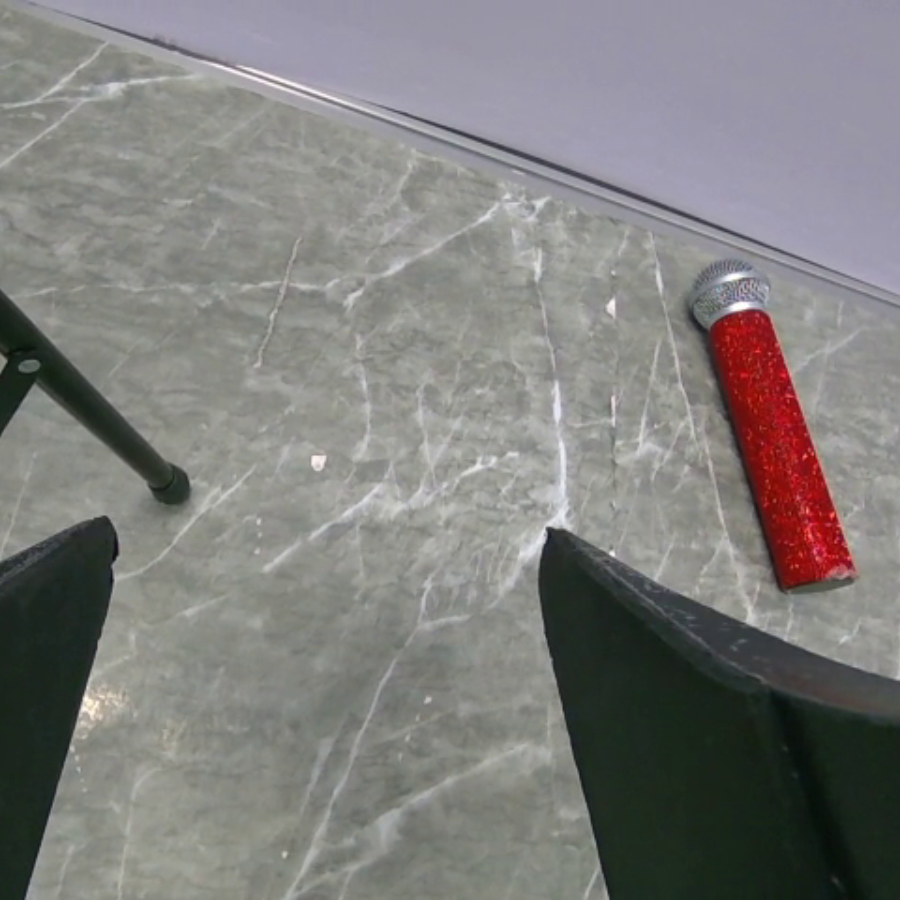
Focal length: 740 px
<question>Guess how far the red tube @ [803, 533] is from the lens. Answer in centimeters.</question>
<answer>42.8 cm.</answer>
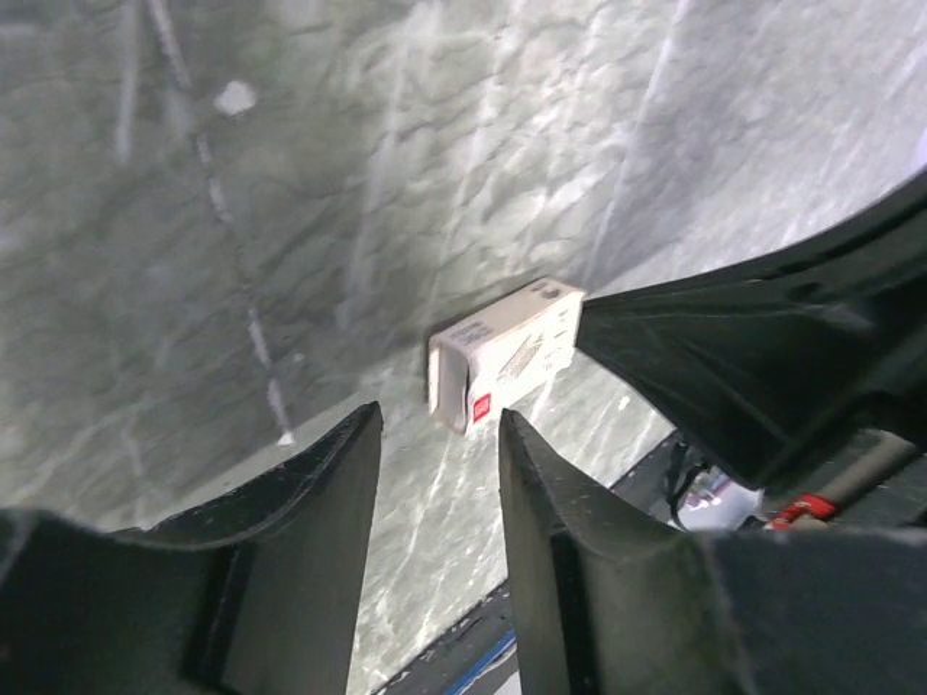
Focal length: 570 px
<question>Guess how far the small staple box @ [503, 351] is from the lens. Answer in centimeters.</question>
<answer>17.3 cm.</answer>
